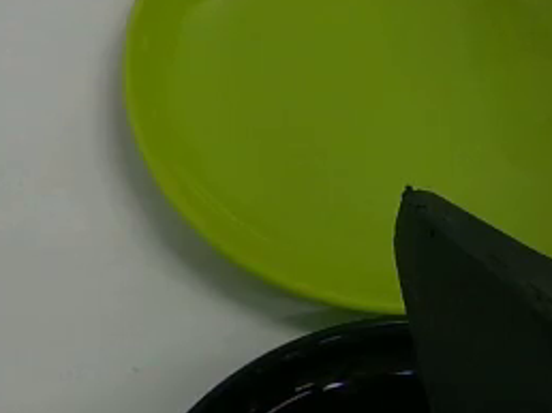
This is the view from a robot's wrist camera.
**For this image, is pixel (197, 142) less than 50 cm away from the camera?**
yes

**Can you measure pixel (105, 356) to pixel (22, 75), in centimeters? Digits only.**
9.3

**Guess how far pixel (105, 356) is from the lens. [centimeters] Digits only.**
21.7

**What's the depth to pixel (28, 165), in centimeters? Digits only.**
24.0

**hey which is further back, pixel (71, 373) or pixel (22, 75)**
pixel (22, 75)

